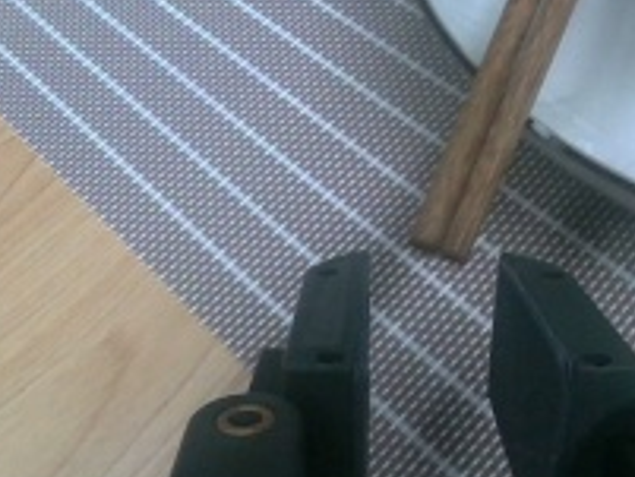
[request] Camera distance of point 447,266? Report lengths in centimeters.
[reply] 13.5 cm
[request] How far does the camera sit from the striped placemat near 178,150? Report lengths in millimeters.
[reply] 163 mm
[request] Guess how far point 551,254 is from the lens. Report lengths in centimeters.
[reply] 13.2 cm
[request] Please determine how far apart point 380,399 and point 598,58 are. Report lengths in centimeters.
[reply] 8.5 cm
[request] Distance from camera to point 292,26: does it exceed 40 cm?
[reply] no
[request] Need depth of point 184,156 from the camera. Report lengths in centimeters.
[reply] 16.2 cm
